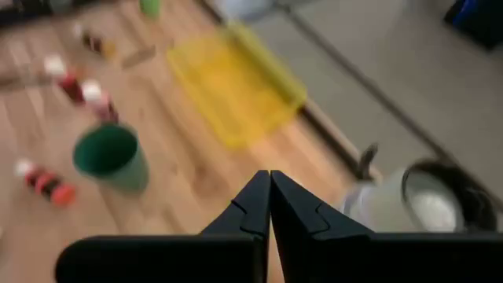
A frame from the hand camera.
Looking down the gripper's axis, how far ahead of the tips is the cup at [110, 157]? A rough figure will do. Don't use digits.
two hundred seventy-nine millimetres

In which direction and by how much should the end effector translate sideways to align with the cup at [110, 157]? A rough figure will do. Don't use digits.
two hundred thirty-seven millimetres left

